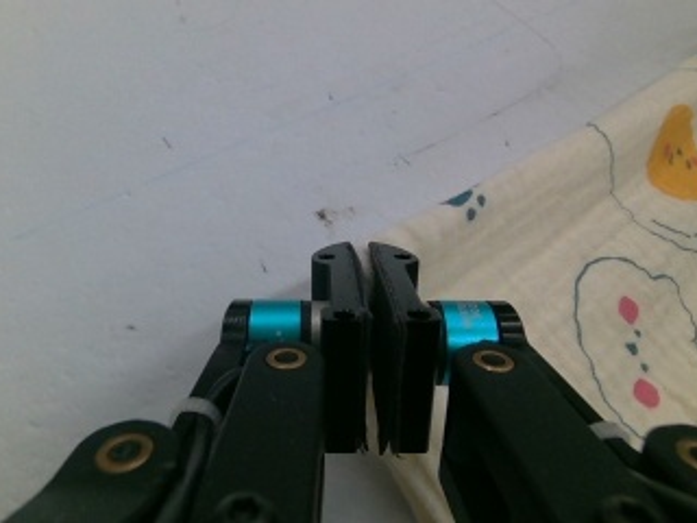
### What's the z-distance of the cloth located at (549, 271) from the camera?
16 cm

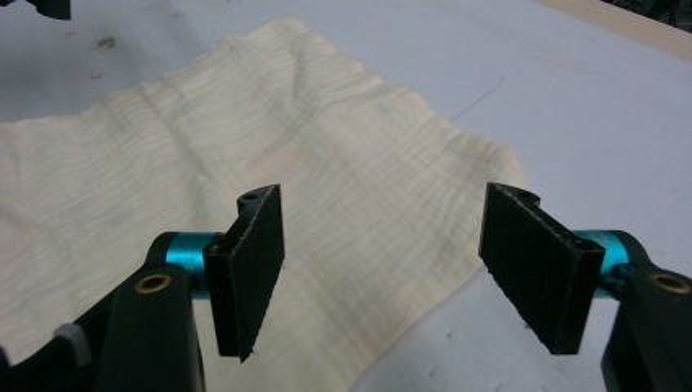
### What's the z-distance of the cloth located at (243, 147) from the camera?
24 cm

